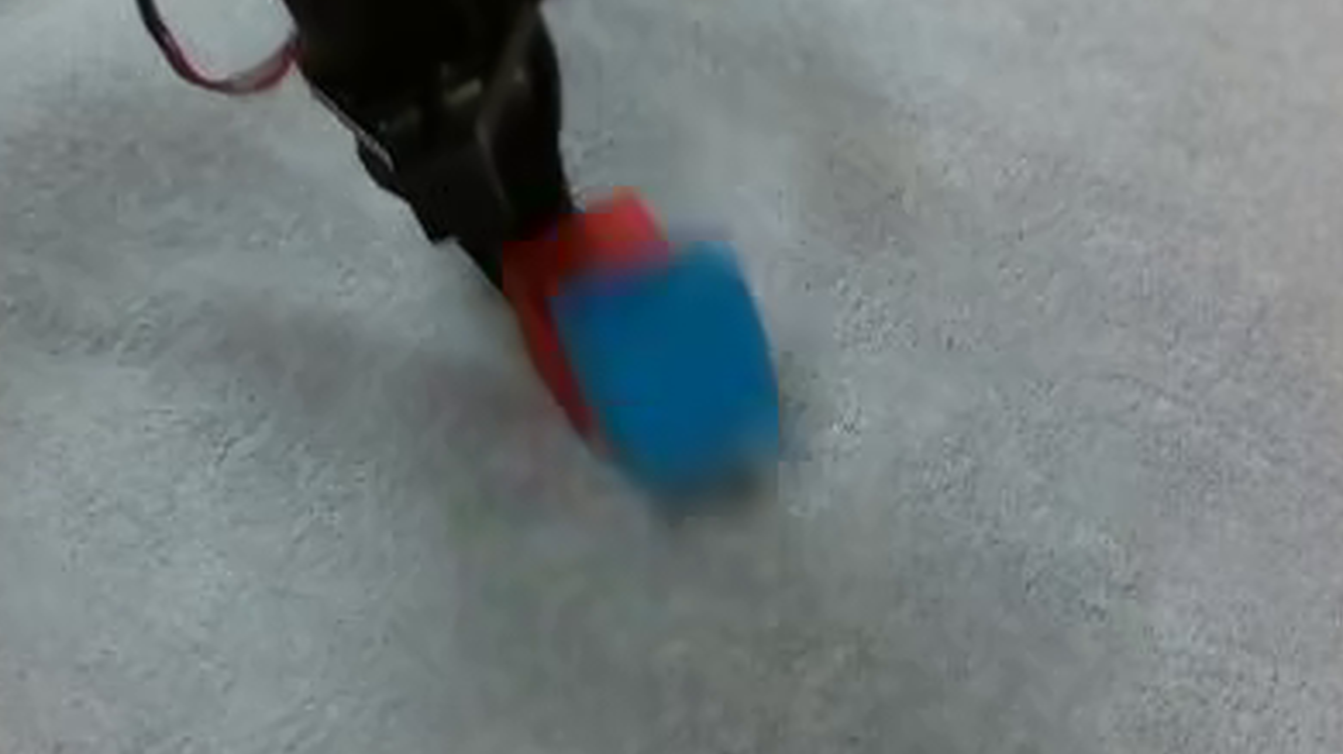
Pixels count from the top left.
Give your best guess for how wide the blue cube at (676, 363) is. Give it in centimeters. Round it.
5 cm.
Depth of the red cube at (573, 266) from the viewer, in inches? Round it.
20 in.
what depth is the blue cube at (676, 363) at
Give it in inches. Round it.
19 in.
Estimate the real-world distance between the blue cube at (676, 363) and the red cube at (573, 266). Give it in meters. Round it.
0.04 m.
